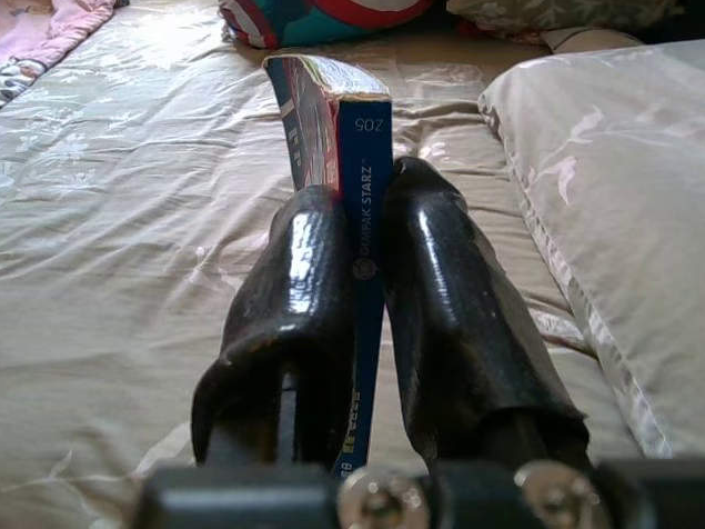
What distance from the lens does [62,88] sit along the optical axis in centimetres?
82.0

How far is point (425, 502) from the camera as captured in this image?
0.056 m

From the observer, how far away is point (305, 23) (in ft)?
2.832

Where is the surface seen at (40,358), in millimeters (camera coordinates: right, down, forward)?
(-291, 87, 410)

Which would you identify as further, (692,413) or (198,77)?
(198,77)

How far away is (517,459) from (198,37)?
1.125 metres

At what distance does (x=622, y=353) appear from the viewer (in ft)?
1.105

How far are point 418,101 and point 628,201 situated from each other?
0.431m

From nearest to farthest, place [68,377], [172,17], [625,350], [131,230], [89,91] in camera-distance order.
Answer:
[625,350]
[68,377]
[131,230]
[89,91]
[172,17]

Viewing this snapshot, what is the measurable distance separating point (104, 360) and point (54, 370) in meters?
0.043

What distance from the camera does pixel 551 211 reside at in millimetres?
464

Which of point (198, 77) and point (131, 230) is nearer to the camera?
point (131, 230)

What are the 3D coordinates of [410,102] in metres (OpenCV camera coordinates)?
(0.096, -0.272, 0.740)

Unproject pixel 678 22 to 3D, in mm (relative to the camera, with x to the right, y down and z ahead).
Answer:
(619, -458, 829)

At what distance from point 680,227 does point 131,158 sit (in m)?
0.679

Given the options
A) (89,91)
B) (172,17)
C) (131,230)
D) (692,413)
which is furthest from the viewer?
(172,17)

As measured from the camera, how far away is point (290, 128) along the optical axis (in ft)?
0.512

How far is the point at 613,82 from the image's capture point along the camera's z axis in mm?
542

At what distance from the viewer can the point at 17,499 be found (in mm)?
334

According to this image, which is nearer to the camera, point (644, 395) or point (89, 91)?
point (644, 395)

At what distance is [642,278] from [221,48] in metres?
0.900

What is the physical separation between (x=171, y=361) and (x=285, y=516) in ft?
1.297

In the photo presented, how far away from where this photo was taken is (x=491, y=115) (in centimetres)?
65.5
